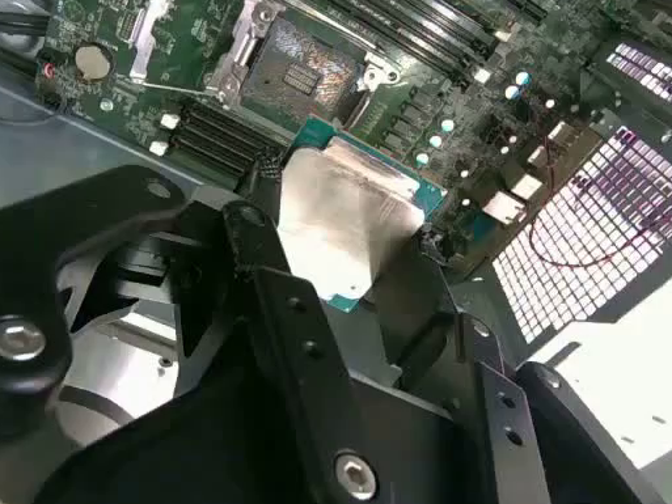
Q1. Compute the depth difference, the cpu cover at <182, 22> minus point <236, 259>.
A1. About 195 mm.

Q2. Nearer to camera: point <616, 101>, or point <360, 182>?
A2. Point <360, 182>.

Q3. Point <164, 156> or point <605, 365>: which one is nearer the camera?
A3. Point <164, 156>.

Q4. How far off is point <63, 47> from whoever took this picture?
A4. About 295 mm.

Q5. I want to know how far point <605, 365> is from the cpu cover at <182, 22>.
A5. About 449 mm.

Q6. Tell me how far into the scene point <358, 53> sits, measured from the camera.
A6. About 302 mm.

